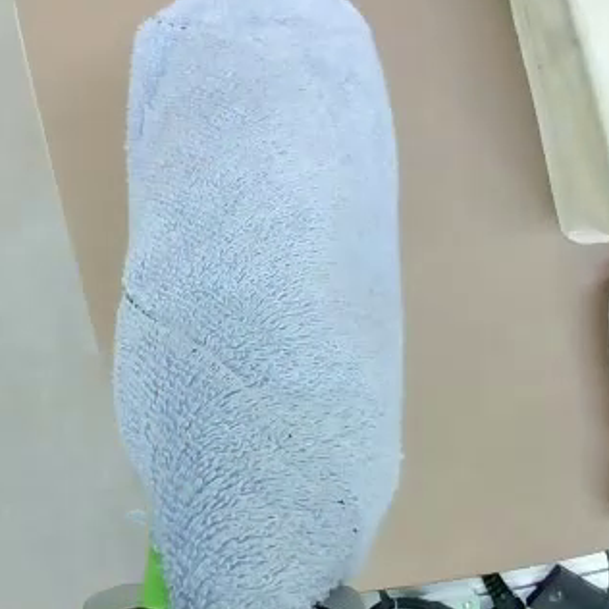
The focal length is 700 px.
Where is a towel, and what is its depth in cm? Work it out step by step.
Location: (259, 320)
Endpoints: (114, 362), (401, 362)
Apparent span = 401 − 114 = 287 px
Actual span ≈ 5.7 cm
Distance = focal length × actual span / apparent span = 700 × 5.7 / 287 = 13.9 cm
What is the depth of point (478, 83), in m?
0.453
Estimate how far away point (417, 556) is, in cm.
57.2
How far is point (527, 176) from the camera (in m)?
0.465
